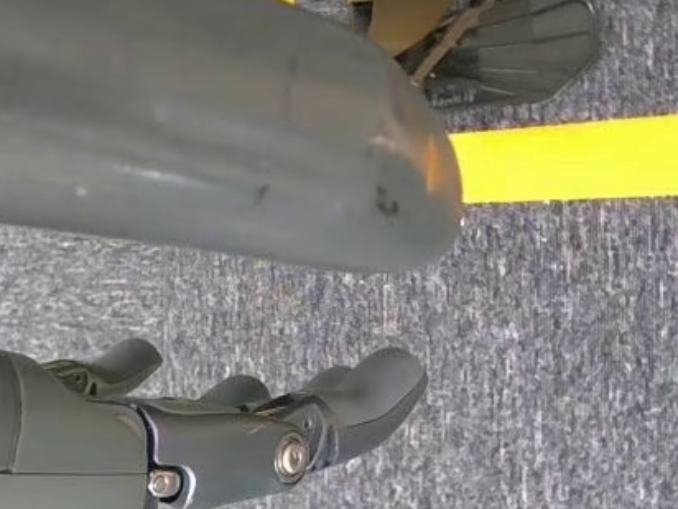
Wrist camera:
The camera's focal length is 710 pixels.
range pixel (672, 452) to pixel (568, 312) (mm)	129
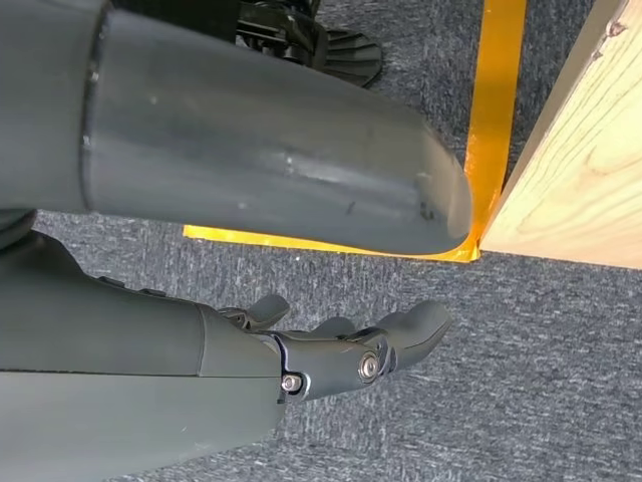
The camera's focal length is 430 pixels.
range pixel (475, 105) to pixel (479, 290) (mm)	289
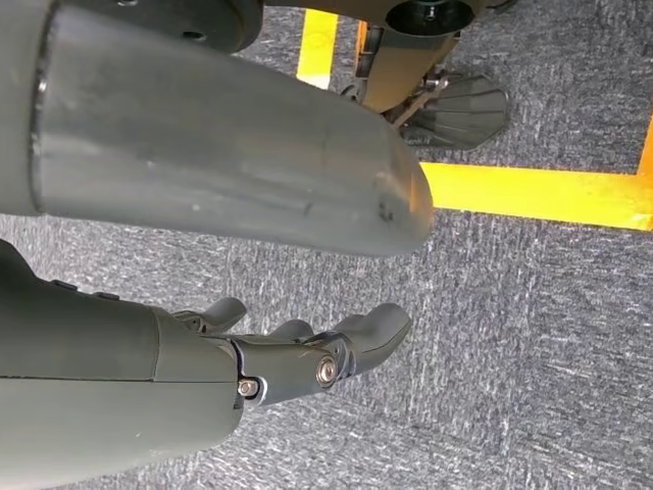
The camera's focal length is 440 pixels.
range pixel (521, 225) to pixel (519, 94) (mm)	170
